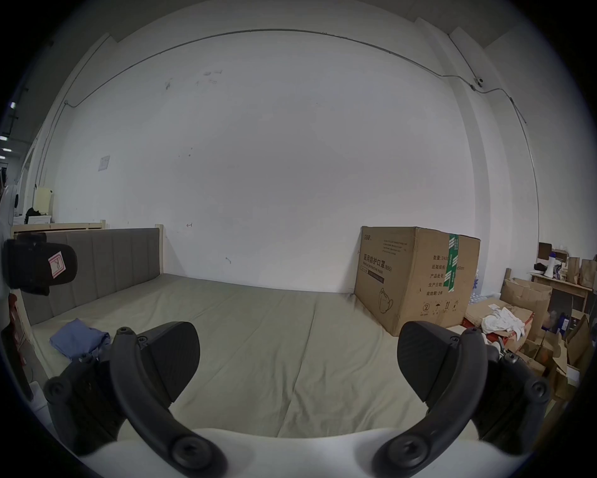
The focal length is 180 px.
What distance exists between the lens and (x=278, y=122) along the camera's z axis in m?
1.146

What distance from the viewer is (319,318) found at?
81.3cm

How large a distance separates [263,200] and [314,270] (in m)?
0.598

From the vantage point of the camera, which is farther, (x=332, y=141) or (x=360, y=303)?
(x=332, y=141)

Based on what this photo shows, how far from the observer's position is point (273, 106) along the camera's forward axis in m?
1.135

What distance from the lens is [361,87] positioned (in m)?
1.146

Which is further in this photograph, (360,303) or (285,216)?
(285,216)

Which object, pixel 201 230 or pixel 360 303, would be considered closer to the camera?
pixel 360 303

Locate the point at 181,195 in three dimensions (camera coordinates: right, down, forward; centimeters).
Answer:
(-88.9, -33.2, 114.2)

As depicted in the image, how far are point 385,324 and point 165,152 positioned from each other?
195.4 cm

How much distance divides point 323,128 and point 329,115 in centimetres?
14.6

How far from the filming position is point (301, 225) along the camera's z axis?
1.204m

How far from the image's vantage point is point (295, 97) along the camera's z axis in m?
1.136

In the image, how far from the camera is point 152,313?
0.580m

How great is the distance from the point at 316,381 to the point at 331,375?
0.054m

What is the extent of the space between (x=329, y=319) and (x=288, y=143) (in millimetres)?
1152

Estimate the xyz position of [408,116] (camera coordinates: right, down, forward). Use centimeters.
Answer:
(100.2, -111.1, 117.0)

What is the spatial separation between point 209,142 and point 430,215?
1872 mm

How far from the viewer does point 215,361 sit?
42.7cm

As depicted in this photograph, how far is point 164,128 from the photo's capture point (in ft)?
3.595

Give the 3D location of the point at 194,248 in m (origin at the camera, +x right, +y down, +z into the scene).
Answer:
(-0.766, 0.070, 1.170)
